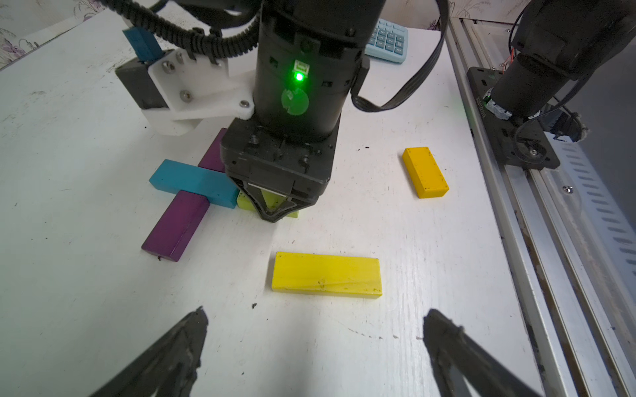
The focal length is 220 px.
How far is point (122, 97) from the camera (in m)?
0.317
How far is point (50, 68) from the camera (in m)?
0.349
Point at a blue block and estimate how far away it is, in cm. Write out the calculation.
Location: (175, 177)
Edges: (155, 172), (238, 193)
Size in pixels = sqrt((238 - 155)^2 + (193 - 172)^2) = 86 px
True size: about 9.1 cm
Depth = focal length * true size / size in pixels = 220 * 9.1 / 86 = 23.3 cm
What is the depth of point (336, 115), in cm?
13.4
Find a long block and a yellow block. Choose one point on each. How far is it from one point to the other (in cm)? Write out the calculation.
Long block: at (166, 242), depth: about 19.4 cm
Yellow block: at (305, 273), depth: about 18.6 cm
Offset across the image: about 12.3 cm
Depth offset = 19.4 - 18.6 = 0.8 cm
Total distance = sqrt(offset across the image^2 + depth offset^2) = sqrt(12.3^2 + 0.8^2) = 12.3 cm
